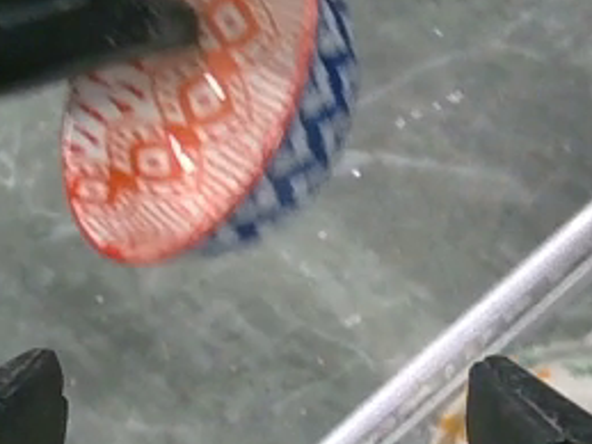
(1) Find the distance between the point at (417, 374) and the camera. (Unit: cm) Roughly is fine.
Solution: 27 cm
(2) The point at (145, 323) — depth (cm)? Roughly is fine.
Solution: 45 cm
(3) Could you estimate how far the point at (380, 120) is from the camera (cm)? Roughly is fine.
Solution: 46 cm
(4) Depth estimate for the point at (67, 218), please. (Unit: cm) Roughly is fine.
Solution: 49 cm
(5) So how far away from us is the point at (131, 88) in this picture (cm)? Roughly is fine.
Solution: 32 cm
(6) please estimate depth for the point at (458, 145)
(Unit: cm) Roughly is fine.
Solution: 45 cm
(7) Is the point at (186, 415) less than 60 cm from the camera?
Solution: Yes
